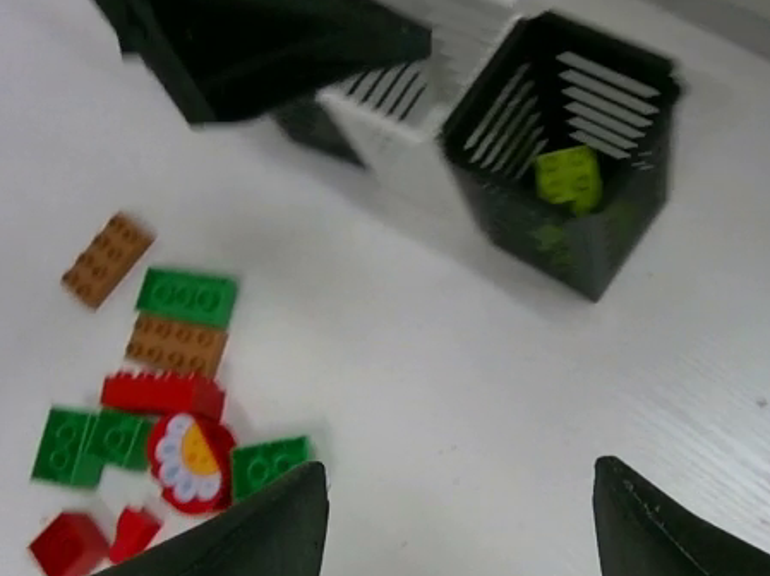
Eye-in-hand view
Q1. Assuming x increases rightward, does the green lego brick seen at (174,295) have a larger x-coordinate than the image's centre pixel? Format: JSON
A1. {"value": "no"}

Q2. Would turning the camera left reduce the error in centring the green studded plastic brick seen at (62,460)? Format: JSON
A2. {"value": "yes"}

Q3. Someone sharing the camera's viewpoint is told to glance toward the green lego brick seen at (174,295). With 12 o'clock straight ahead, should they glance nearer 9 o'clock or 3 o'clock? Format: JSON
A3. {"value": "9 o'clock"}

